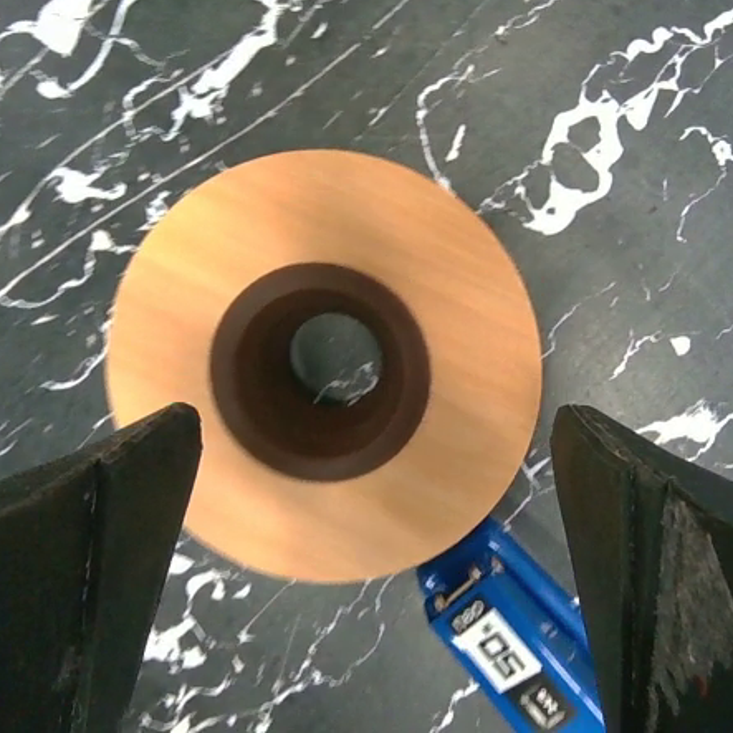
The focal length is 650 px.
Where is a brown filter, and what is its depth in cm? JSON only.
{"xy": [330, 493], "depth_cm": 18.1}
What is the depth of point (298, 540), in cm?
18.3
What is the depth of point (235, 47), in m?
0.19
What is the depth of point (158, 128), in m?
0.20
